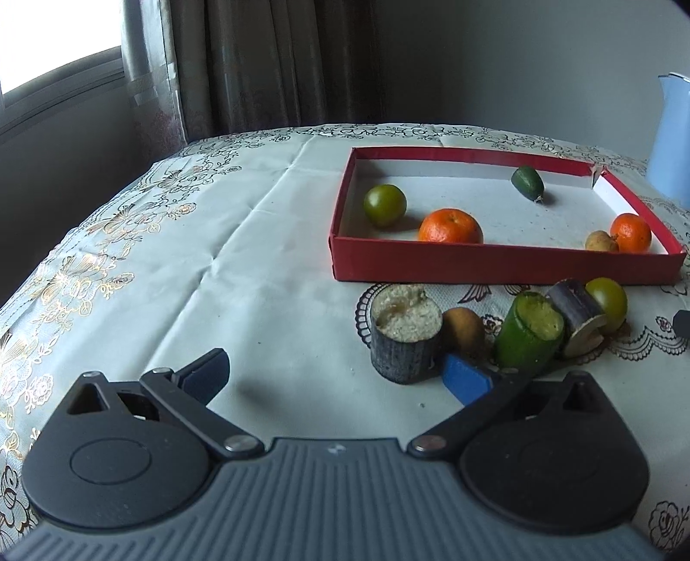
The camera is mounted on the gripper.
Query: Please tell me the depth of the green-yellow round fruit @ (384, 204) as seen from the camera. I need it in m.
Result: Estimated at 0.24 m.
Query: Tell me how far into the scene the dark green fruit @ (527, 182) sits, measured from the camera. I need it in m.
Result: Looks like 0.27 m.
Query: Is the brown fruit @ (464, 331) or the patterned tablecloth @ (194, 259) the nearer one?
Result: The brown fruit is nearer the lens.
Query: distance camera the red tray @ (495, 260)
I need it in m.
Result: Its depth is about 0.18 m.
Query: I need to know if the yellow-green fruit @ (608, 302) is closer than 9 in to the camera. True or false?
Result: True.
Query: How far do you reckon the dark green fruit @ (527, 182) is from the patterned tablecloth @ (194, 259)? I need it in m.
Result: roughly 0.32 m
